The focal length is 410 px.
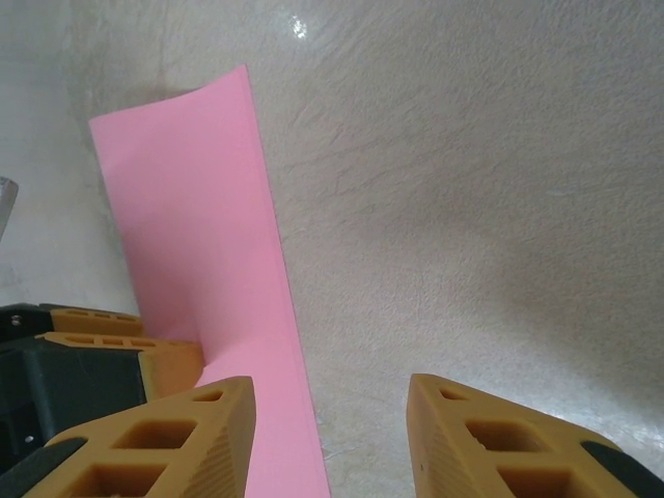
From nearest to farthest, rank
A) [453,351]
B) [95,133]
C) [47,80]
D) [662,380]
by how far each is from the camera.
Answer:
[662,380], [453,351], [95,133], [47,80]

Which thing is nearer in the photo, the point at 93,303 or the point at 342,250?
the point at 342,250

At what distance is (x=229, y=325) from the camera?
18.8cm

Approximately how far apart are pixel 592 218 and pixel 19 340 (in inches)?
7.57

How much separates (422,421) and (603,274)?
5.2 cm

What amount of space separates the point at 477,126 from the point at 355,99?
0.125 ft

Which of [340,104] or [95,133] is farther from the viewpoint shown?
[95,133]

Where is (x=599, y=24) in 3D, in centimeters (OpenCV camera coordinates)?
(5.5, -4.5, 8.2)

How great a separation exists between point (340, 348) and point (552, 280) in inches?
2.96

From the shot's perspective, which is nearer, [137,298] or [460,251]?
[460,251]

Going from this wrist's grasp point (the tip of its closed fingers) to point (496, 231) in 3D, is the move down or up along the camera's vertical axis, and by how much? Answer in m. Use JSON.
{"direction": "up", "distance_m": 0.038}

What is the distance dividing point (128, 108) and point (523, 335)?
0.672 feet

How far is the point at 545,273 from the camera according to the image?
0.098m

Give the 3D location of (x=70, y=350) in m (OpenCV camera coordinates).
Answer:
(-0.095, 0.038, 0.148)

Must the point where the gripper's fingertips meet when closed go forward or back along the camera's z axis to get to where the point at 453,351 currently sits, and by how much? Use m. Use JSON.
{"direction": "forward", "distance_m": 0.025}

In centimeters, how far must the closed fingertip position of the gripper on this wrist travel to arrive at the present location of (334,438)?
7.7

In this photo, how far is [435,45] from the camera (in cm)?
10.3

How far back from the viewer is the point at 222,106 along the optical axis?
16.0 cm

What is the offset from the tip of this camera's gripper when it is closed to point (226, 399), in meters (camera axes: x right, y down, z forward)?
(-0.020, -0.005, -0.016)

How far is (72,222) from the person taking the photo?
0.944ft

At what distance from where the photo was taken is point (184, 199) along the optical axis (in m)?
0.191

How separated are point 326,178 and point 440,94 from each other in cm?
4.5

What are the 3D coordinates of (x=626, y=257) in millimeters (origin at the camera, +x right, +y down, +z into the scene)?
(64, 2, 87)

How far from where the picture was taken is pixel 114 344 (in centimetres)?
16.5

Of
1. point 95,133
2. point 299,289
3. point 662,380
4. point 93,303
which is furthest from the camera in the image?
point 93,303

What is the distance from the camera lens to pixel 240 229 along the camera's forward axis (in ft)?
0.555

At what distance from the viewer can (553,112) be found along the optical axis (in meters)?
0.090
